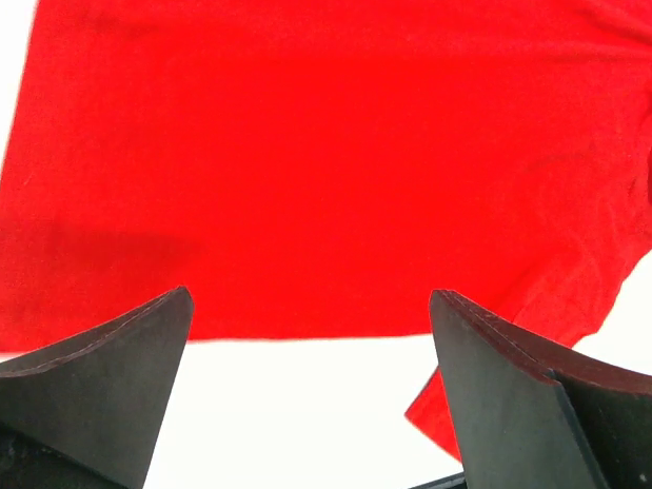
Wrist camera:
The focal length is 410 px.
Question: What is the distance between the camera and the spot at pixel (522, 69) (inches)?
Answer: 12.6 in

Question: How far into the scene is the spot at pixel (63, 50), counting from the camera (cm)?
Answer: 18.6 cm

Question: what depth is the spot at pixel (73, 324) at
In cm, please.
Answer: 21.5 cm

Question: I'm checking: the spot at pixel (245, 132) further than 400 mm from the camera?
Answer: nope

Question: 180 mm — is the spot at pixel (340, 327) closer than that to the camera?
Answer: nope

